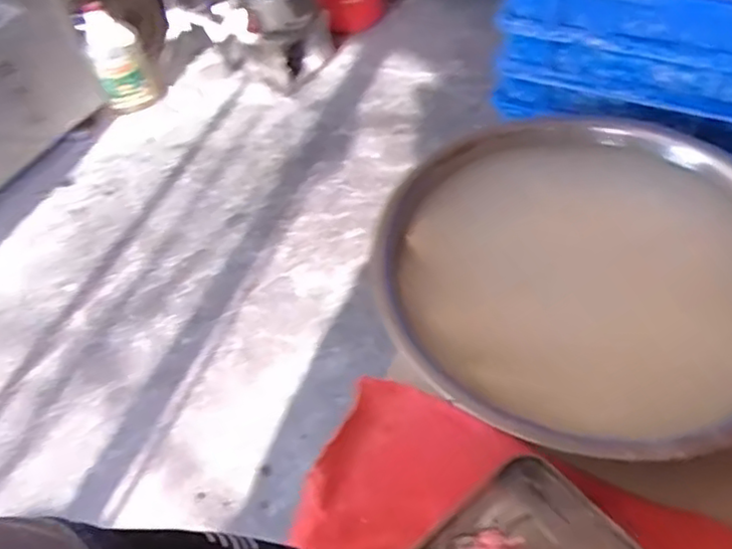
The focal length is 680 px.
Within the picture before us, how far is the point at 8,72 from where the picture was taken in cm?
203.4

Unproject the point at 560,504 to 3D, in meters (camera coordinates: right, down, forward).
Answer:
(0.157, 0.186, 0.548)

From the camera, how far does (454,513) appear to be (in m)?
0.549

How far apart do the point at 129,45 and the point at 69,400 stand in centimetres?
121.8

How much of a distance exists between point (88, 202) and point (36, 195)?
198 mm

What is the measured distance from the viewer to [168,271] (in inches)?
72.48

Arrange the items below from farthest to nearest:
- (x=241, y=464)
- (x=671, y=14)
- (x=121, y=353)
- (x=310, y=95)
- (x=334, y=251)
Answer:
(x=310, y=95)
(x=334, y=251)
(x=121, y=353)
(x=241, y=464)
(x=671, y=14)

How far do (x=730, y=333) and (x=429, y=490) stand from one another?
31.0 centimetres

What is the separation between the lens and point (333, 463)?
61.1 centimetres

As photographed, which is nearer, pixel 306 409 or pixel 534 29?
pixel 534 29

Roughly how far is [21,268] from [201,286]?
54.9 centimetres

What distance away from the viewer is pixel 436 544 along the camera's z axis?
1.769 ft

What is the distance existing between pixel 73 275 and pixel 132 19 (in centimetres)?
127.4

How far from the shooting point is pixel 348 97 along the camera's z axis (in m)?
2.218

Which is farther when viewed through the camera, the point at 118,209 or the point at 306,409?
the point at 118,209

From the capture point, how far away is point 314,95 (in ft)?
7.541

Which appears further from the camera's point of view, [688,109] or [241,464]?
[241,464]

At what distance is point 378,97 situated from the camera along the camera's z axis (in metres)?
2.196

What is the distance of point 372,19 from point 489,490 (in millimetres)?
2289

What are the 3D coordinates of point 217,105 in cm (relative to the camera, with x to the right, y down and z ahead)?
(-51.3, -58.5, 235.6)

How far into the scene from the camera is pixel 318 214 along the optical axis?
1931mm

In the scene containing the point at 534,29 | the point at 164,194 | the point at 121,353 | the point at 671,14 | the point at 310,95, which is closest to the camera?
the point at 671,14

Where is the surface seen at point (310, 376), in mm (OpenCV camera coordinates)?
(-131, 240, 1599)
